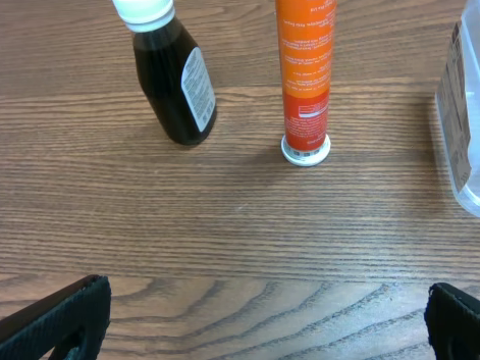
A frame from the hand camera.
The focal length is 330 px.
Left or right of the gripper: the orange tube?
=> Pretty sure it's right.
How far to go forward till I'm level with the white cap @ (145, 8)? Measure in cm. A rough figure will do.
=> 12 centimeters ahead.
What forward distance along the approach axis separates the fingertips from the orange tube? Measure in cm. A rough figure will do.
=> Looks like 8 centimeters.
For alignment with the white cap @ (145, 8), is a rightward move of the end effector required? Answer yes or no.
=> No.
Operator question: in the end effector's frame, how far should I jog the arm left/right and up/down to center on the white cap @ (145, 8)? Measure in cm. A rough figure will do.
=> You'd move 6 centimeters to the left and 8 centimeters up.
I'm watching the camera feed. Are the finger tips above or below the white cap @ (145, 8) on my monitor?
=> In the shot, the finger tips are below the white cap @ (145, 8).
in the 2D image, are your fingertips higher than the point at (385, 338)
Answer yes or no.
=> Yes.
